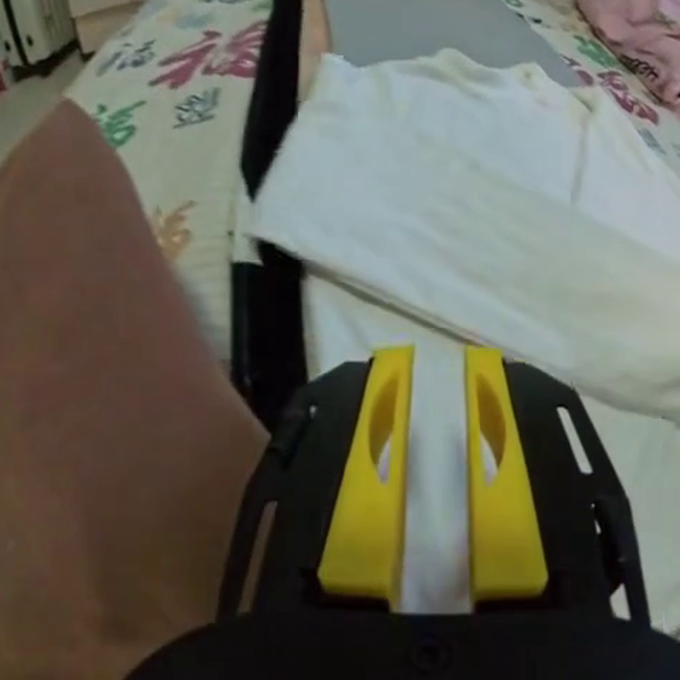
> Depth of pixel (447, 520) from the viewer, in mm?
The range from the camera to pixel (447, 520) is 238 millimeters.
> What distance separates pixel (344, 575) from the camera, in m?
Pixel (344, 575) sits 0.063 meters from the camera.
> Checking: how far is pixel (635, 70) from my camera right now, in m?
The z-distance from the camera to pixel (635, 70) is 0.605 meters.
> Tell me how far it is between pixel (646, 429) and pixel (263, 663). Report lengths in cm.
Between pixel (646, 429) and pixel (263, 663), the distance is 34.3 centimeters.
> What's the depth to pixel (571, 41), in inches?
The distance between the lens and pixel (571, 41) is 25.2 inches.
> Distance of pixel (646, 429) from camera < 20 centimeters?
no
